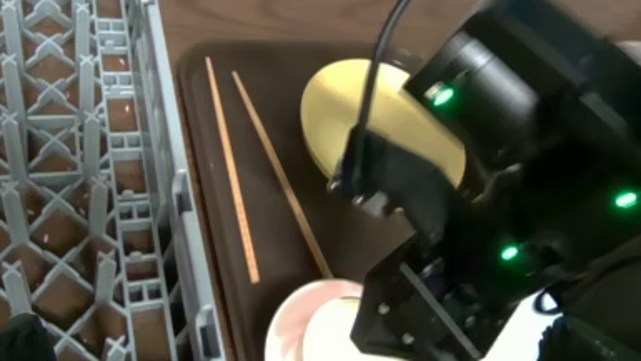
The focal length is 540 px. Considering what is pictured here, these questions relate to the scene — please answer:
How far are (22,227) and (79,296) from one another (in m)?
0.065

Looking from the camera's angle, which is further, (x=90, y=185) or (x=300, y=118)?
(x=300, y=118)

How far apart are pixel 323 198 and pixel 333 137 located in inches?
2.84

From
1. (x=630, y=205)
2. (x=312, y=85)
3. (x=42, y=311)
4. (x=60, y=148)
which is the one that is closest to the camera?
(x=630, y=205)

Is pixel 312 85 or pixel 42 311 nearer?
pixel 42 311

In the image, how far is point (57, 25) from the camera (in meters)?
0.494

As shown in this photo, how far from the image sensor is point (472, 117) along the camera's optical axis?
23.9 cm

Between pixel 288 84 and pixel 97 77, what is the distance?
19.3 centimetres

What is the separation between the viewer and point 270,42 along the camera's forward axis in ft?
1.918

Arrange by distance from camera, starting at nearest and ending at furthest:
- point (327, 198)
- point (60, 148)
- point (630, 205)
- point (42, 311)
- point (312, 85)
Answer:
point (630, 205)
point (42, 311)
point (60, 148)
point (327, 198)
point (312, 85)

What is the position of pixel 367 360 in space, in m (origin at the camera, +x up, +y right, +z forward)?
(-0.132, 0.034, 0.407)

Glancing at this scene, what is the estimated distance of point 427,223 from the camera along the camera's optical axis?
0.300 meters

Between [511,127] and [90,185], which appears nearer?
[511,127]

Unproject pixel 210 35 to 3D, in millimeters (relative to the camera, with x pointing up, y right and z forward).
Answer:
(157, -120, 574)

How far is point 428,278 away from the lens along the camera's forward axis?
0.932ft

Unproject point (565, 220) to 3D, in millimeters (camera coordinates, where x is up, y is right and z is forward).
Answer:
(-17, 106, 242)

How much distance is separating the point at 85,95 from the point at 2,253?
14.3cm

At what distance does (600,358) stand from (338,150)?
46.9cm

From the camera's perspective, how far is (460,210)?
0.300m

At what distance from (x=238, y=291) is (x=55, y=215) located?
6.17 inches

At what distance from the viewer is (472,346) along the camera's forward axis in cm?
27.9

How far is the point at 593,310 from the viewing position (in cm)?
56.8

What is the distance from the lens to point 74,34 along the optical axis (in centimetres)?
49.2
